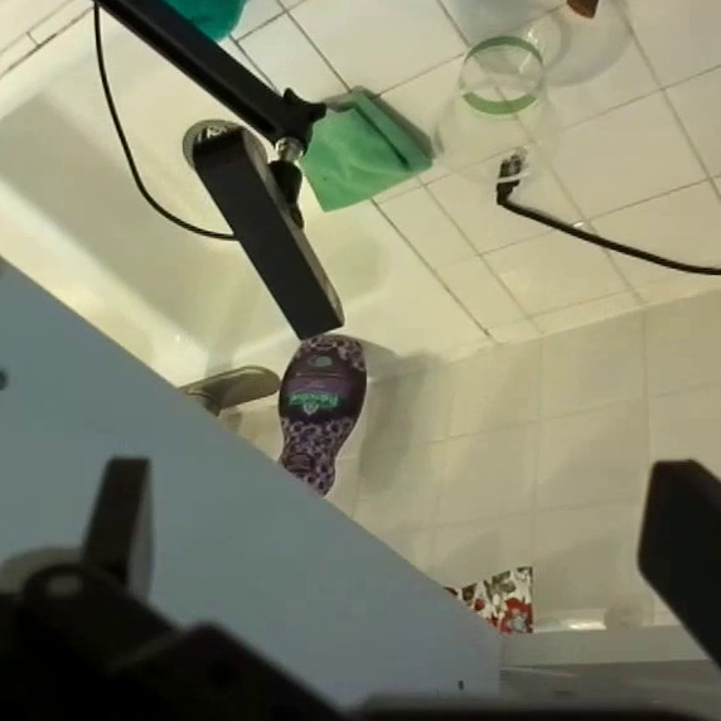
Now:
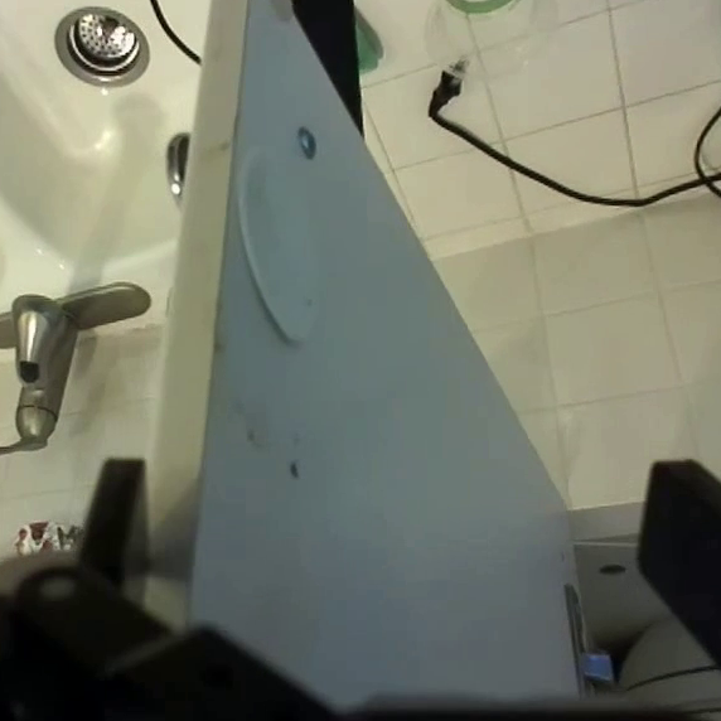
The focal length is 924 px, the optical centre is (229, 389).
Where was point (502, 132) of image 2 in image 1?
[582, 212]
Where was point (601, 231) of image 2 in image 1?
[716, 303]
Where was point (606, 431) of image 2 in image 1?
hidden
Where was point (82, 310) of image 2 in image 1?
[222, 391]
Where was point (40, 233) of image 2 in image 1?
[178, 323]
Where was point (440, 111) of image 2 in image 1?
[509, 198]
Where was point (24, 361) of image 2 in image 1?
hidden
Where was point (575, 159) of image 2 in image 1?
[669, 232]
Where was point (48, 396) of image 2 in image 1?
hidden
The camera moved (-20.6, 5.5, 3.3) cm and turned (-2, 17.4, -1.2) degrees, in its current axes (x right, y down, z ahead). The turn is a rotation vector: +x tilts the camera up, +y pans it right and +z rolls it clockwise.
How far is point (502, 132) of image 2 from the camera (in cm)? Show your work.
Same point in image 1: (582, 212)
Lens distortion: small
Without the rotation = (582, 212) rotated by (2, -17.4, 1.2) degrees = (291, 195)
Parallax in x = 291 - 502 = -211 px
Pixels from centre = 291 - 229 = 62 px
Depth = (focal length × move right - pixels from centre × move ahead) / parallax = (924 × (-20.6) - 62 × 3.3) / (-211) = (-19034.4 - 204.6) / (-211) = -19239 / (-211) = 91.2 cm
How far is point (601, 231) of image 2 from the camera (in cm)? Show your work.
Same point in image 1: (716, 303)
Lens distortion: small
Without the rotation = (716, 303) rotated by (2, -17.4, 1.2) degrees = (401, 287)
Parallax in x = 401 - 601 = -200 px
Pixels from centre = 401 - 229 = 172 px
Depth = (focal length × move right - pixels from centre × move ahead) / parallax = (924 × (-20.6) - 172 × 3.3) / (-200) = (-19034.4 - 567.6) / (-200) = -19602 / (-200) = 98.0 cm
